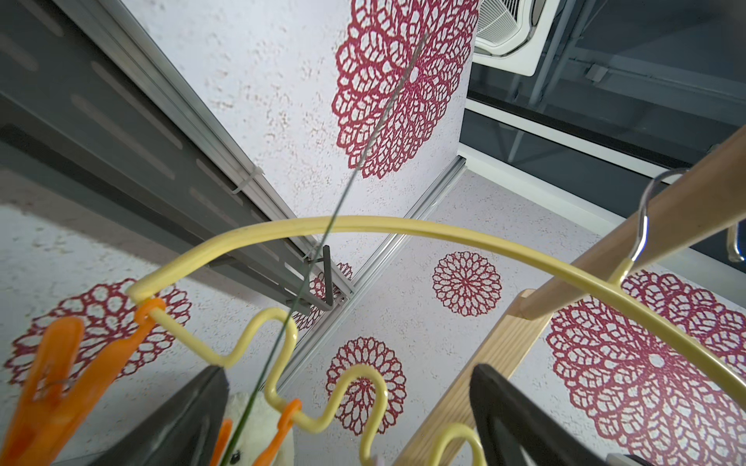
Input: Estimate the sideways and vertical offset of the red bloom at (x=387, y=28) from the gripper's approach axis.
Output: Right 4.7cm and up 16.3cm.
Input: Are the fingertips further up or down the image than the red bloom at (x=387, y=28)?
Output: Down.
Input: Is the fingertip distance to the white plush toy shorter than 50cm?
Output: Yes.
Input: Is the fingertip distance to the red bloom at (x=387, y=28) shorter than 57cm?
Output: Yes.
